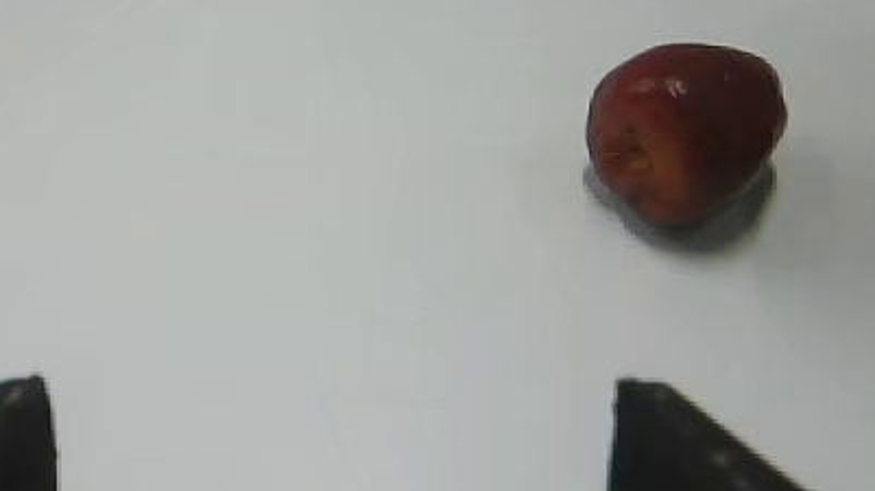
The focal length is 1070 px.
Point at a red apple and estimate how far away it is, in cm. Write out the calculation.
Position in the image: (681, 132)
Edges: (686, 44), (686, 236)
Size in the image = 236 - 44 = 192 px
Actual size ~ 8.3 cm
Distance = focal length * actual size / size in the image = 1070 * 8.3 / 192 = 46.3 cm
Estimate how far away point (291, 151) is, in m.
0.506
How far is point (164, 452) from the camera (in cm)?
39.9
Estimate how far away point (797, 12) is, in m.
0.562
